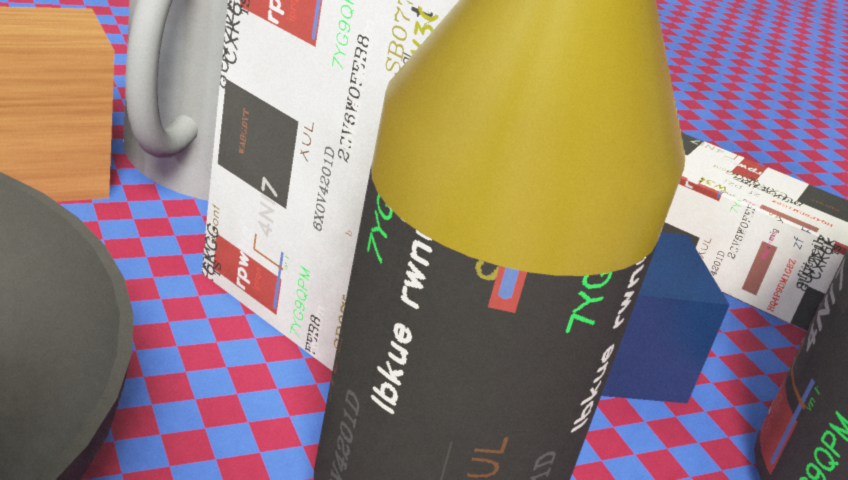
In this image, which is closer: the spot at (251,416) or the spot at (451,160)?

spot at (451,160)

In this image, which is closer: the spot at (321,394) or the spot at (434,354)?

spot at (434,354)

In this image, which is closer: the spot at (676,151) or the spot at (627,345)?

spot at (676,151)

Say the depth of the spot at (119,416). Answer in cm. Leave out the unit.

27.6

Estimate the true distance between the spot at (434,354) and the spot at (119,416). Answer in cm. Leave out the unit.

11.8

